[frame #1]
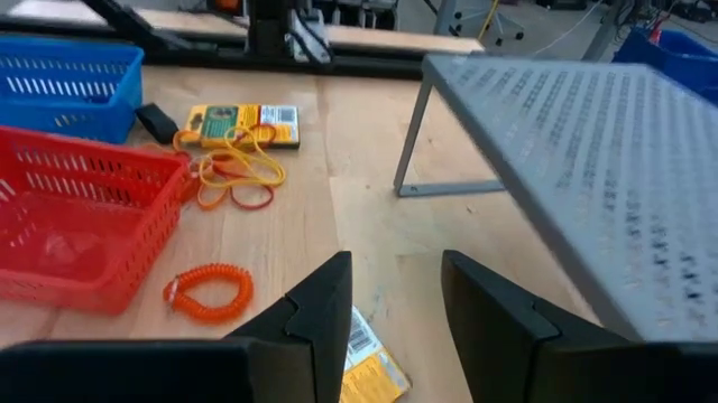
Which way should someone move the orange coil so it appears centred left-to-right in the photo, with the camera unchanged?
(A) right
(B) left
A

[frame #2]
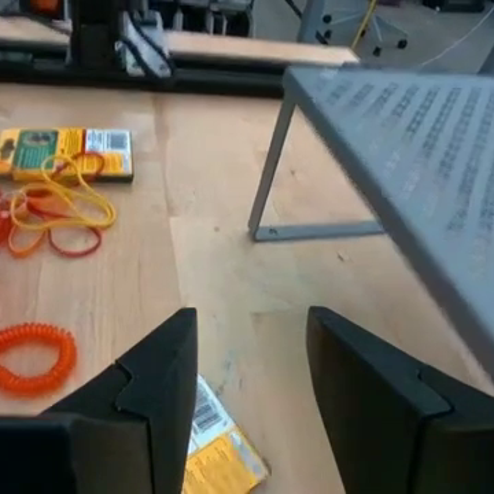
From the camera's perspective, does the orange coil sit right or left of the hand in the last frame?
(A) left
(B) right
A

